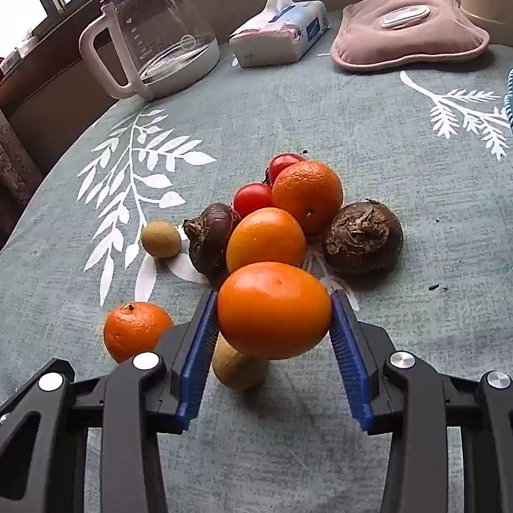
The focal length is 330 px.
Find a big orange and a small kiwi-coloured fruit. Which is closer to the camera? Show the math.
Big orange: at (267, 234), depth ~ 15.6 cm
Small kiwi-coloured fruit: at (160, 239), depth ~ 20.8 cm
Depths: 15.6 < 20.8
Closer: big orange
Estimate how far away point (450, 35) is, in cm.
24.5
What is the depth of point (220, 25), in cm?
56.9
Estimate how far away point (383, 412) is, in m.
0.062
